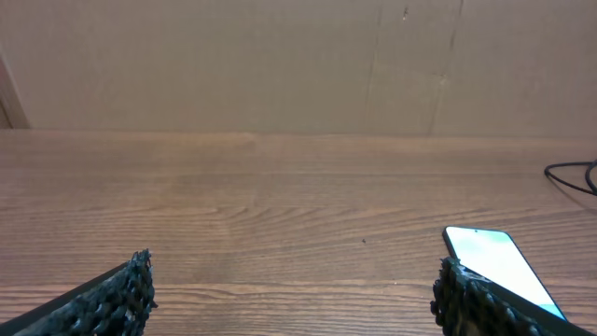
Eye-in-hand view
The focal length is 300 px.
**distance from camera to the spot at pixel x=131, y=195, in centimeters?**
41.1 centimeters

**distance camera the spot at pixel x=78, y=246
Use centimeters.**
32.8 centimeters

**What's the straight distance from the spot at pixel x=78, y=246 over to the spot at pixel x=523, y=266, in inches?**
18.8 inches

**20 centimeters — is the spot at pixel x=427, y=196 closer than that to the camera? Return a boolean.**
false

